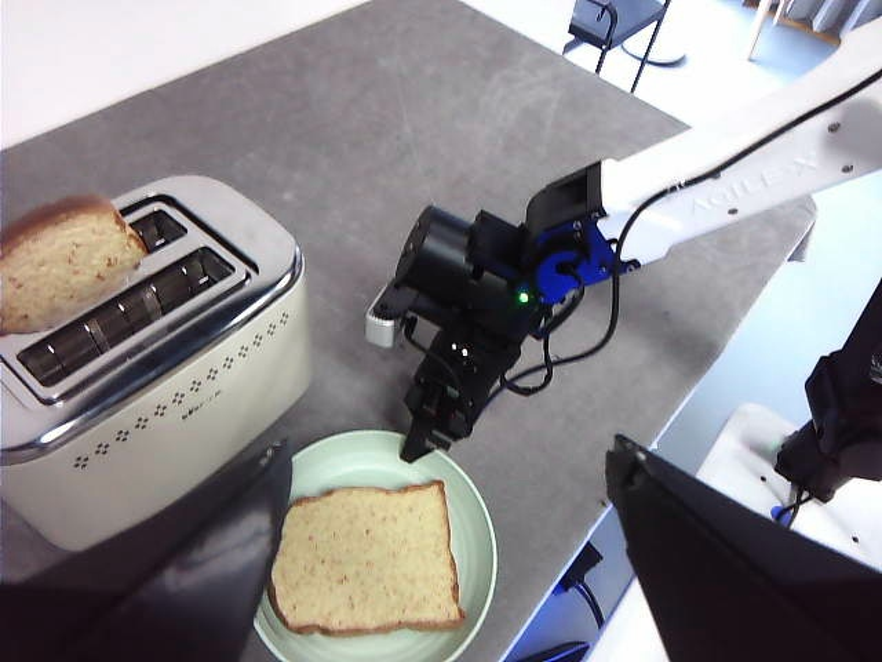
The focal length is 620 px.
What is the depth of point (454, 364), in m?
0.477
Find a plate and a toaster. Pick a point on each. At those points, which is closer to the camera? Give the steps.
Plate: at (474, 533), depth ≈ 52.0 cm
Toaster: at (166, 402), depth ≈ 40.5 cm
Compare the depths: 40.5 < 52.0
Closer: toaster
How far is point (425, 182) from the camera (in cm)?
80.5
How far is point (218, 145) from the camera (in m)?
0.797
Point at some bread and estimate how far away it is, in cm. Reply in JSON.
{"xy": [367, 555], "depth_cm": 49.8}
